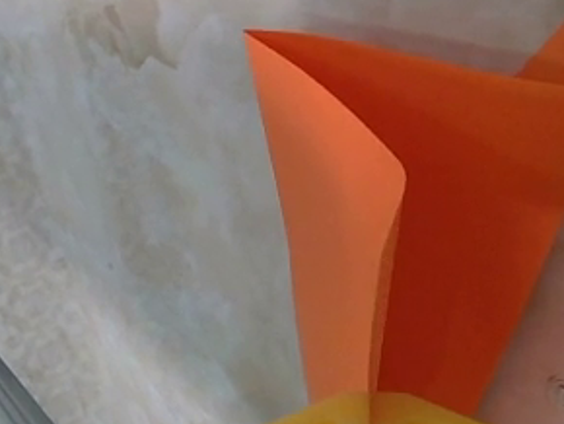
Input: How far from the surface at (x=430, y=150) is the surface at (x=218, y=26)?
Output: 9.3 cm
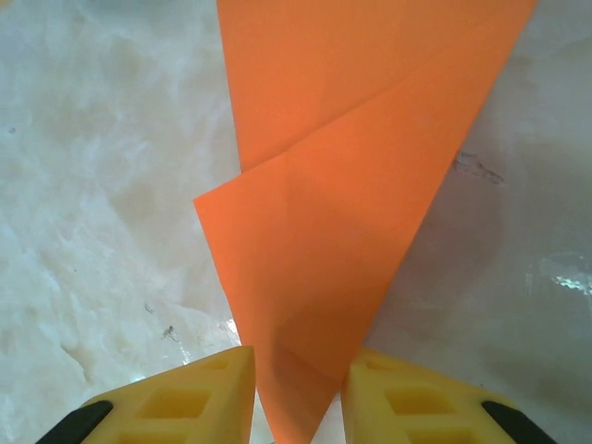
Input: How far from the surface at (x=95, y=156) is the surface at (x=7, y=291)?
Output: 9.8 cm
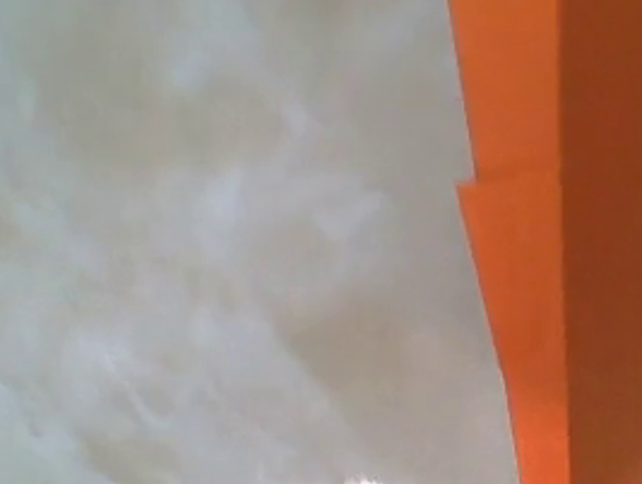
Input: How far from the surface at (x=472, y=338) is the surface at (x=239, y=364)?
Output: 5.0 cm
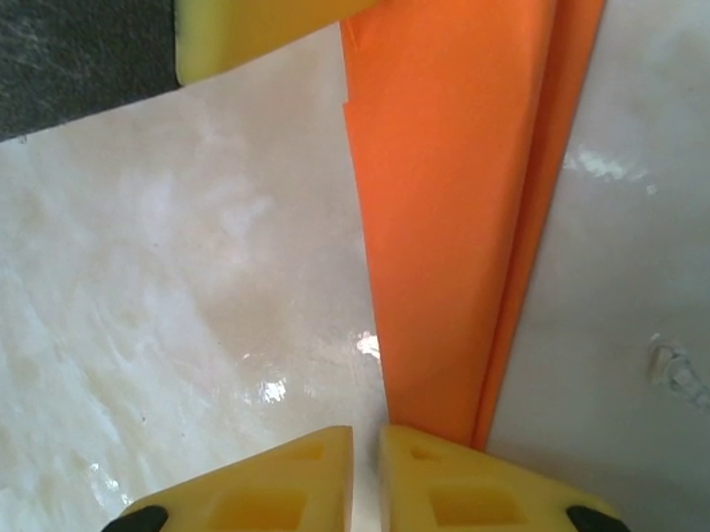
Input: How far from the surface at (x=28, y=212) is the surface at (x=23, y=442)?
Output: 8.1 cm
